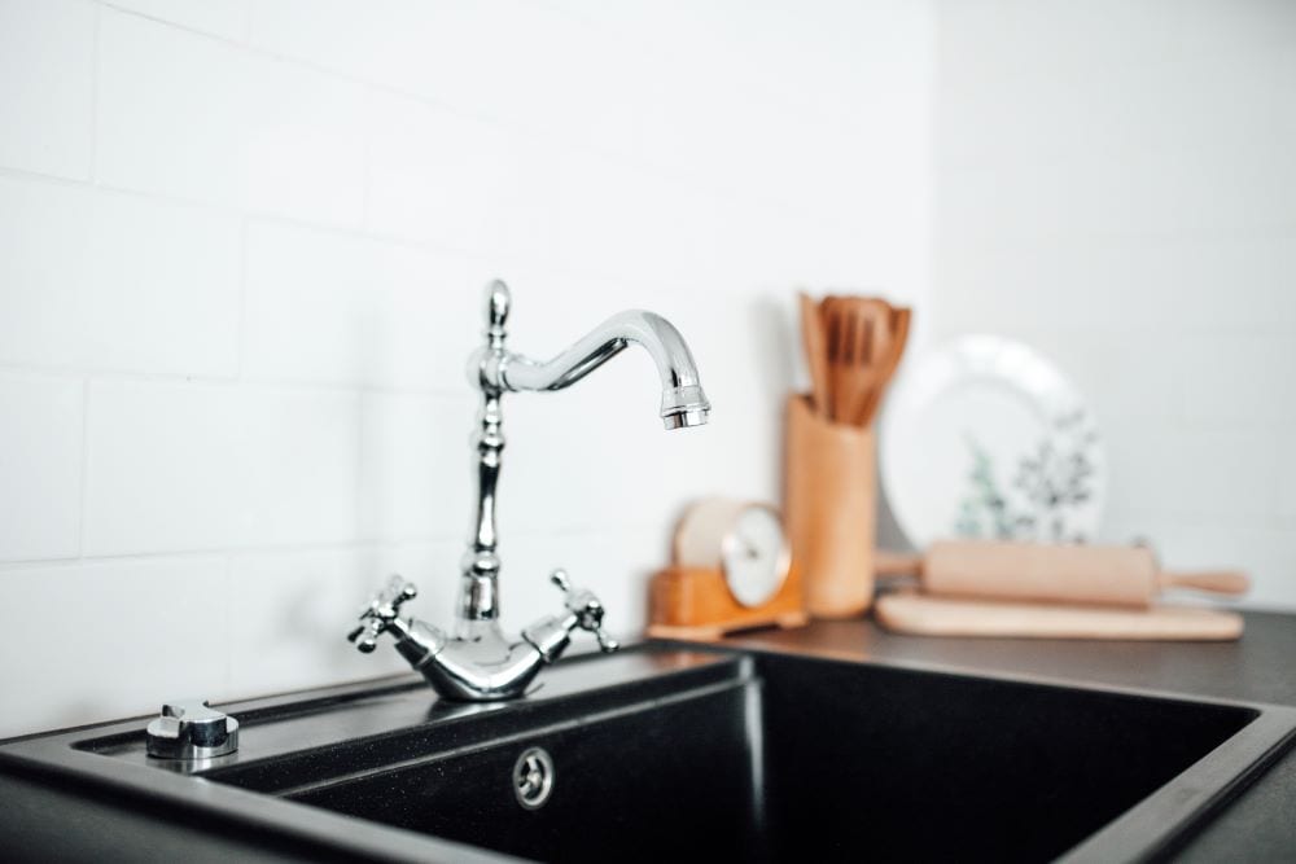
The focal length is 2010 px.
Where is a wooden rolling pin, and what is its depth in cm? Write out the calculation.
Position in the image: (1050, 574)
Edges: (876, 564), (1249, 584)
Span in pixels = √((1249 - 876)² + (584 - 564)²) = 374 px
Physical span ≈ 35.1 cm
Distance from the camera = focal length · physical span / span in pixels = 2010 · 35.1 / 374 = 188.6 cm
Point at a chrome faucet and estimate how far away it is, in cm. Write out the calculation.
Position in the image: (480, 575)
Edges: (441, 692), (616, 315)
Span in pixels = √((616 - 441)² + (692 - 315)²) = 416 px
Physical span ≈ 30.8 cm
Distance from the camera = focal length · physical span / span in pixels = 2010 · 30.8 / 416 = 148.8 cm
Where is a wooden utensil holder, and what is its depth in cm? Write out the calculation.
Position in the image: (830, 508)
Edges: (806, 397), (843, 617)
Span in pixels = √((843 - 806)² + (617 - 397)²) = 223 px
Physical span ≈ 21.4 cm
Distance from the camera = focal length · physical span / span in pixels = 2010 · 21.4 / 223 = 192.9 cm
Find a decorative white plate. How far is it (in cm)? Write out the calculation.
Position in the image: (992, 447)
Edges: (888, 403), (1103, 496)
Span in pixels = √((1103 - 888)² + (496 - 403)²) = 234 px
Physical span ≈ 24.2 cm
Distance from the camera = focal length · physical span / span in pixels = 2010 · 24.2 / 234 = 207.9 cm
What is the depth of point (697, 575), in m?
1.75
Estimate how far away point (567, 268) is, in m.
1.71
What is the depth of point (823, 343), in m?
1.94
